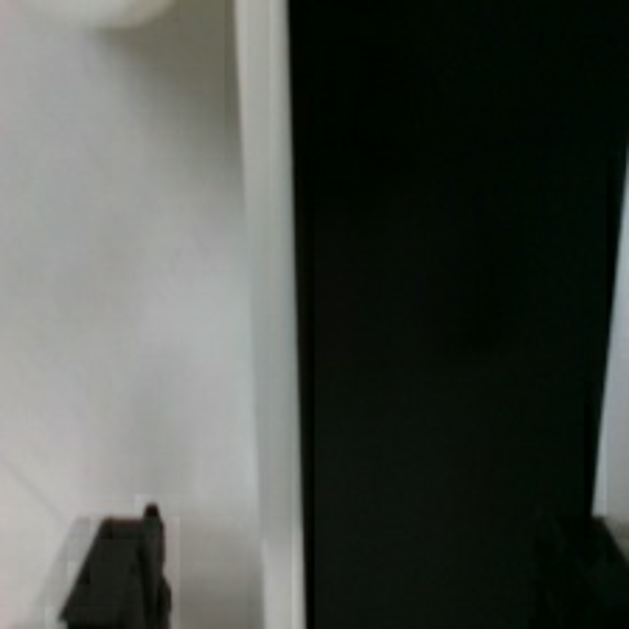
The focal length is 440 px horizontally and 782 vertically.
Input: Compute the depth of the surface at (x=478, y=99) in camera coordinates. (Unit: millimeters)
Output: 91 millimeters.
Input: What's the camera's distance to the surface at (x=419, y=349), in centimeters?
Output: 9.9 centimeters.
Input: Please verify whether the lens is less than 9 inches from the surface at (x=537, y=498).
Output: Yes.
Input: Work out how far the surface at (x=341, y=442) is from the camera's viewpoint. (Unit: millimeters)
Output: 101 millimeters.
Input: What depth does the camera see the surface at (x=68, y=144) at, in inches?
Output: 3.2 inches.
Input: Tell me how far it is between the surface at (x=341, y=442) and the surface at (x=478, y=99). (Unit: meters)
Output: 0.051 meters.
